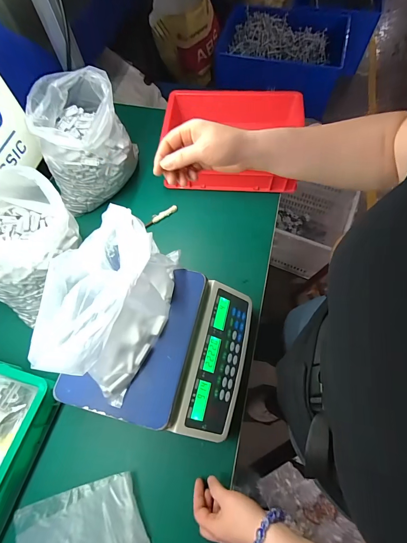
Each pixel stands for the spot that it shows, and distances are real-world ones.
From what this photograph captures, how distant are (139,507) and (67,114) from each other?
2.537ft

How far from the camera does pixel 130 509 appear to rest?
437 mm

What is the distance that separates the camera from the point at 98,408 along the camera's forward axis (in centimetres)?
41.7

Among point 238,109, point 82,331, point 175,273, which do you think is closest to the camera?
point 82,331

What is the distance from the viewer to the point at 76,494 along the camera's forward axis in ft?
1.53

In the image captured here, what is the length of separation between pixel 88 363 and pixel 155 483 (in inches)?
12.17

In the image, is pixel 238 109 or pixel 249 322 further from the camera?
pixel 238 109

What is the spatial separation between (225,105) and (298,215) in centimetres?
83.4

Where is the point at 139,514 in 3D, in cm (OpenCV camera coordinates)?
(-9.9, 37.5, 43.9)

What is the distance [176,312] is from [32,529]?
1.338 feet

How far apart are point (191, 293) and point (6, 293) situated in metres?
0.33

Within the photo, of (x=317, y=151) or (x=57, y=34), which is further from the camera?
(x=57, y=34)

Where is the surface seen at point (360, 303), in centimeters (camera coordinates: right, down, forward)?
(19.1, 3.8, 34.6)

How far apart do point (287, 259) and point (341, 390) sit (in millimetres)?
1022

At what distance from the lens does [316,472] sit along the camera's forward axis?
1.080 feet

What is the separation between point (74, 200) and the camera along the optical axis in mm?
654

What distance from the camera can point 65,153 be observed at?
0.56 metres

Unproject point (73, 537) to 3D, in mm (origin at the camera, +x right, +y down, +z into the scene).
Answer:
(-201, 411, 440)

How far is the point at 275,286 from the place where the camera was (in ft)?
4.55

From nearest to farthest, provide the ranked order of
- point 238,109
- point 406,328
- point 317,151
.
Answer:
point 406,328, point 317,151, point 238,109

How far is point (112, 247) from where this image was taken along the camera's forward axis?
15.35 inches

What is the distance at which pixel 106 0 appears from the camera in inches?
48.97

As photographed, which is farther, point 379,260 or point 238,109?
point 238,109
